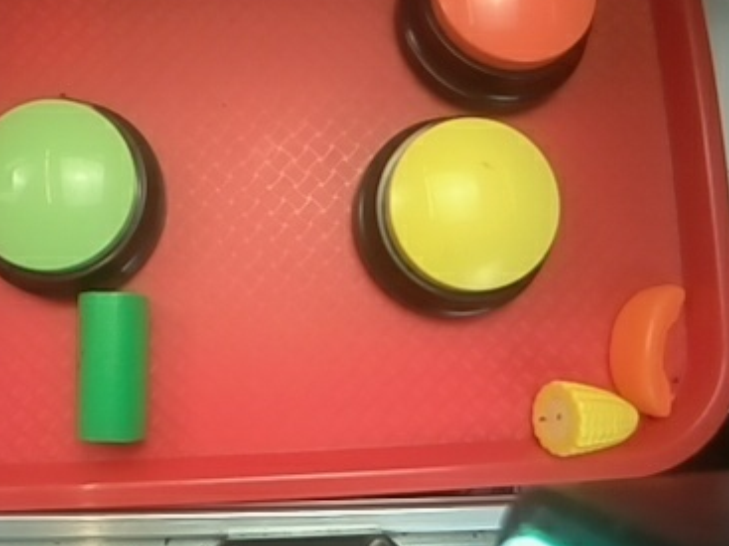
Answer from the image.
Which of these is closer to the viewer: the pale green button located at (52,185) or the toy corn located at (583,417)?
=> The pale green button.
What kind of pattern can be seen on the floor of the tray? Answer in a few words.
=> A woven, basket-like texture
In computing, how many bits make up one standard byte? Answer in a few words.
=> Eight bits
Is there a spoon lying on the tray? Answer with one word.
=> No
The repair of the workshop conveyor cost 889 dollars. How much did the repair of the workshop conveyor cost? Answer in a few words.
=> 889 dollars
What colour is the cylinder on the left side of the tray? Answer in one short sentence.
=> The cylinder is green.
